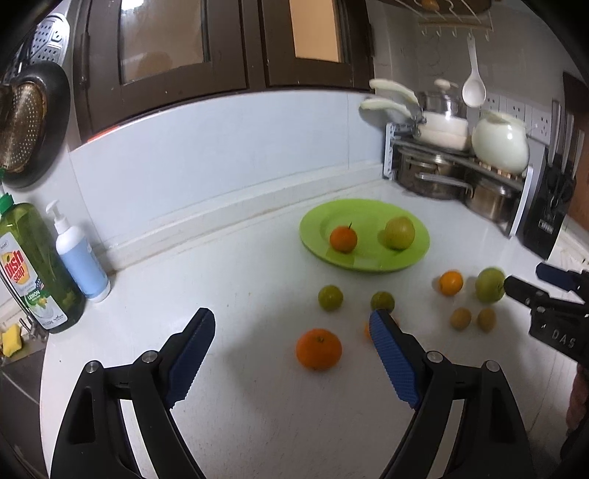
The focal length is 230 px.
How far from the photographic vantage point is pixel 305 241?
1.110 feet

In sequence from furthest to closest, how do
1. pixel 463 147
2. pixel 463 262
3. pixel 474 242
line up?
pixel 463 147, pixel 474 242, pixel 463 262

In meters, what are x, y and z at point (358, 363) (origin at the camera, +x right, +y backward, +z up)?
(0.065, -0.196, -0.112)

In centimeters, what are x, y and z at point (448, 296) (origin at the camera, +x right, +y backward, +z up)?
(20.9, -24.5, -6.2)

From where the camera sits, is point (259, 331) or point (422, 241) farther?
point (422, 241)

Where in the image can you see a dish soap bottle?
[33,273]

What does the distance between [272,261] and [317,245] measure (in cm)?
7.0

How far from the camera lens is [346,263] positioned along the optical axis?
293mm

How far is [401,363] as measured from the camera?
7.2 cm

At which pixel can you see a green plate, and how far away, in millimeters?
[416,254], 295 millimeters

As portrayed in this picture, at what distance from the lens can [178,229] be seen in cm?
38.5

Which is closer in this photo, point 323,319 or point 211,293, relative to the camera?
point 323,319

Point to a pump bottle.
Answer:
[79, 254]

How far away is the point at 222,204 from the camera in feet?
1.368

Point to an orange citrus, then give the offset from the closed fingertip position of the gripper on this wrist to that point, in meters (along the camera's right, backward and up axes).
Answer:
[450, 283], offset (0.202, -0.103, -0.008)

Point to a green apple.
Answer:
[490,285]

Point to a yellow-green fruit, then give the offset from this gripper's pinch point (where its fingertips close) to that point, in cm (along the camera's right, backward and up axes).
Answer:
[399, 233], offset (15.9, -17.3, 5.9)

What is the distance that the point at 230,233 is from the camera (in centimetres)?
41.4

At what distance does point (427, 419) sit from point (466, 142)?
601 mm

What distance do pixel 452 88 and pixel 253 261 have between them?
64.3cm

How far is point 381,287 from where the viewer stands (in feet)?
0.900

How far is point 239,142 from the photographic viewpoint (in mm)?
381

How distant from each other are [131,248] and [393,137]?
672mm
